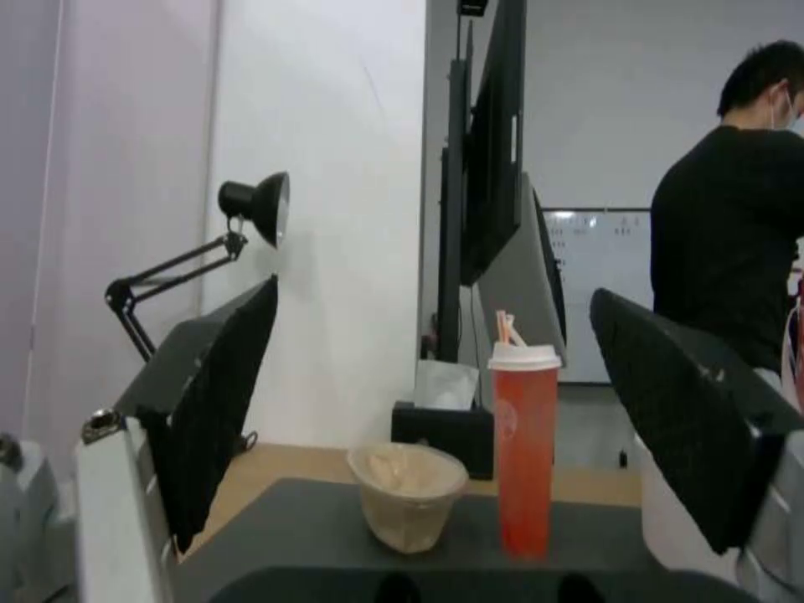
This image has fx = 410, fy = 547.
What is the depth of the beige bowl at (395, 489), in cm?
49.2
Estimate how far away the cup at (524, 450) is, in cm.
48.9
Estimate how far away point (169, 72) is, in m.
1.00
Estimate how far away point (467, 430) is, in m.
0.80
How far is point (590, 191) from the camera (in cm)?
304.7
